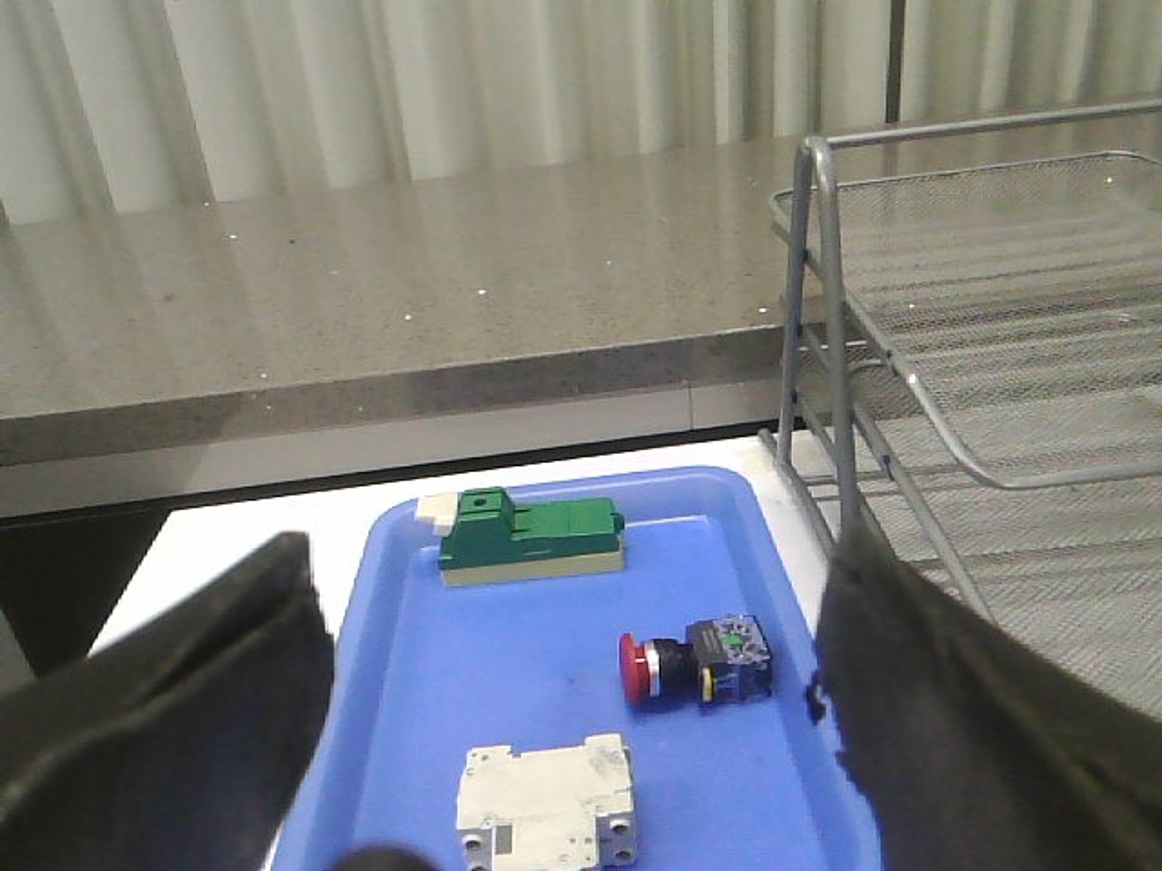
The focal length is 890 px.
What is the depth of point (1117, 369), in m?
0.433
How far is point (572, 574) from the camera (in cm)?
57.7
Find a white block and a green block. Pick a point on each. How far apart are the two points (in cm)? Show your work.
White block: at (547, 806), depth ~ 38.7 cm
Green block: at (531, 534), depth ~ 57.1 cm
Offset in the image plane ~ 9.0 cm
Depth offset = 57.1 - 38.7 = 18.4 cm
Distance = sqrt(offset in the image plane**2 + depth offset**2) = sqrt(9.0**2 + 18.4**2) = 20.5 cm
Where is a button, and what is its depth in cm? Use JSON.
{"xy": [694, 666], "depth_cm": 46.7}
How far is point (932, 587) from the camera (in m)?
0.090
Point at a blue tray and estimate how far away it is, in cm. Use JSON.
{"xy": [402, 601], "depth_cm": 57.3}
